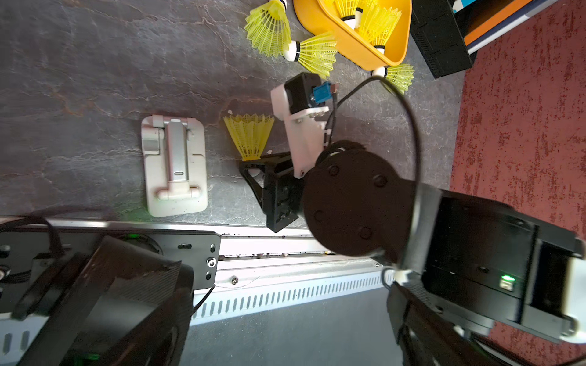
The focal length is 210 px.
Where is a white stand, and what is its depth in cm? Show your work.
Position in the image: (174, 144)
Opposite edges: (171, 117), (177, 214)
Size in pixels = √((177 - 171)² + (214 - 117)²) = 97 px
Real size ≈ 10.7 cm
Depth = focal length × real size / size in pixels = 210 × 10.7 / 97 = 23.2 cm
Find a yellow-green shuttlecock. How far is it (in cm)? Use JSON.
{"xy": [249, 128], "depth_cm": 27.2}
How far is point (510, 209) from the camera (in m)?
0.130
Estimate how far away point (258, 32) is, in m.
0.297
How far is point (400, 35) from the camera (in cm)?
41.1
